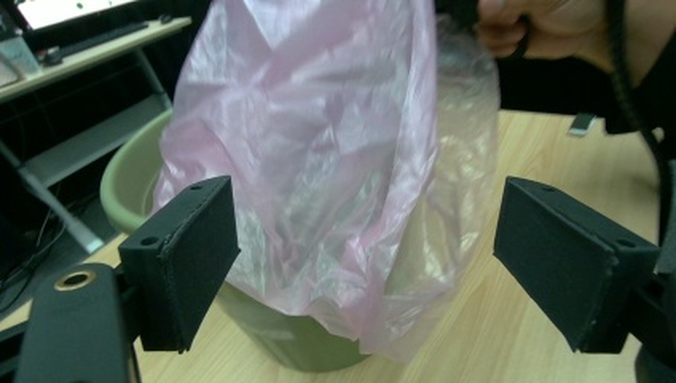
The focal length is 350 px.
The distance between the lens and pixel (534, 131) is 49.3 cm.
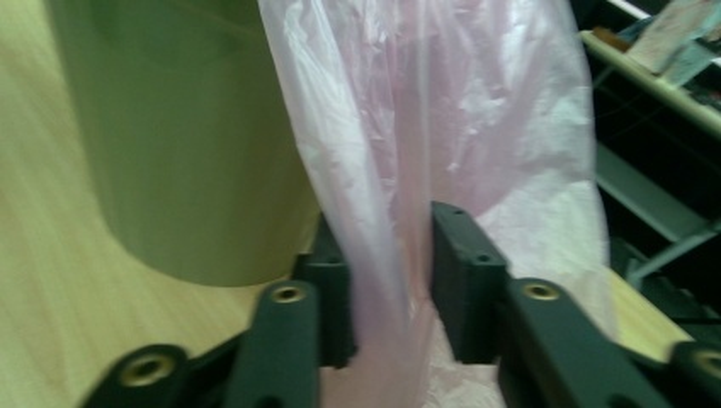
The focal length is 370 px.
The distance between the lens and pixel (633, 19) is 133.6 cm.
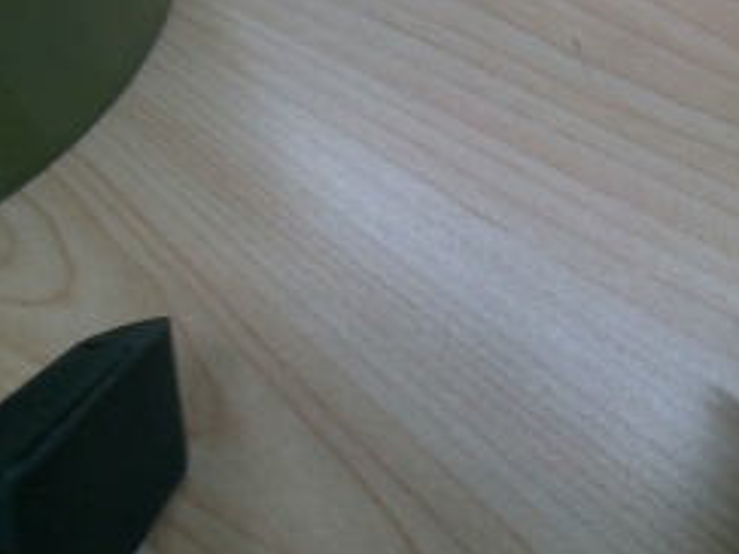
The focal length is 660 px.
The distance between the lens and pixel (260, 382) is 10.4 cm.
